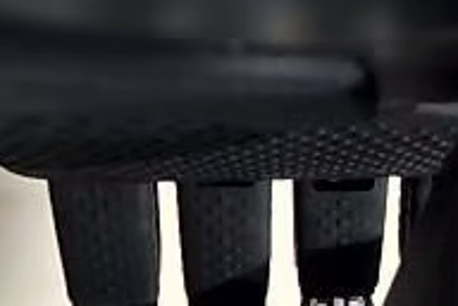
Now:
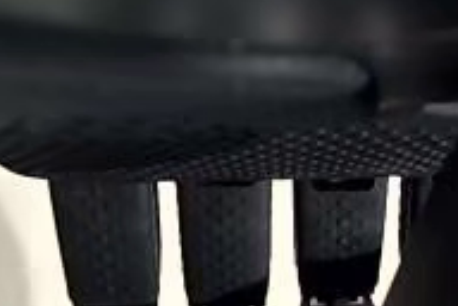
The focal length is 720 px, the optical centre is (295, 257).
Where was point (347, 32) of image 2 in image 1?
on the gripper
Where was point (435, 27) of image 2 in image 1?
on the gripper
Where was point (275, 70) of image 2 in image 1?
on the gripper
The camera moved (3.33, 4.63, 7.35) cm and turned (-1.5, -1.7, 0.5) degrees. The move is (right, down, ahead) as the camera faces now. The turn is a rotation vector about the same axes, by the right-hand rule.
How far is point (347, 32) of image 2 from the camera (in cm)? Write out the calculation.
Same point in image 1: it moves with the camera, so can't triangulate
Depth ~ 6.4 cm
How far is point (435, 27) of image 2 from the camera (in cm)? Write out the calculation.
Same point in image 1: it moves with the camera, so can't triangulate
Depth ~ 6.4 cm
